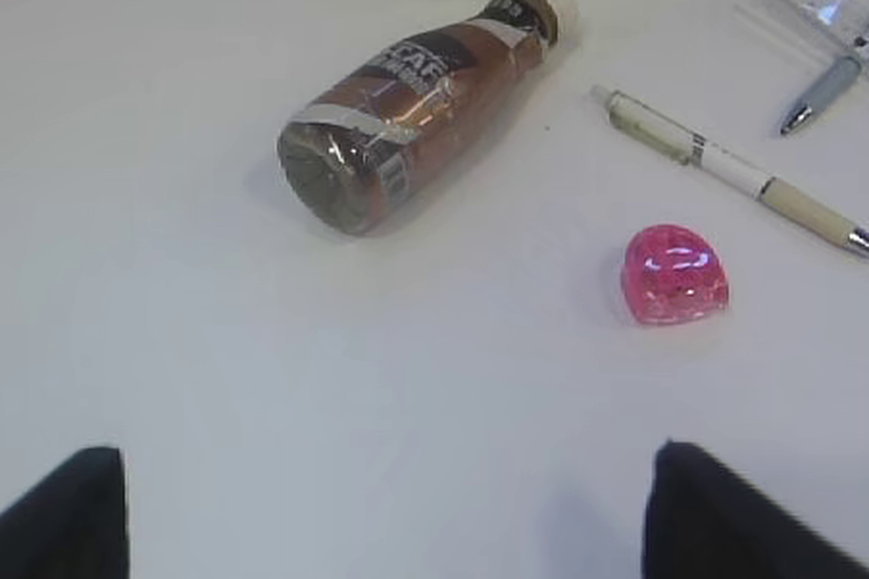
Input: The pen seen at (631, 116) — how far ahead of the fingertips along the approach axis (inches)?
Output: 13.4 inches.
Input: After a 6 inches push forward along its pointing axis, is the end effector still shy of the bottle? Yes or no?
Output: Yes.
Input: Should the hand be moved left or right to match up with the pen seen at (631, 116)?
Output: Right.
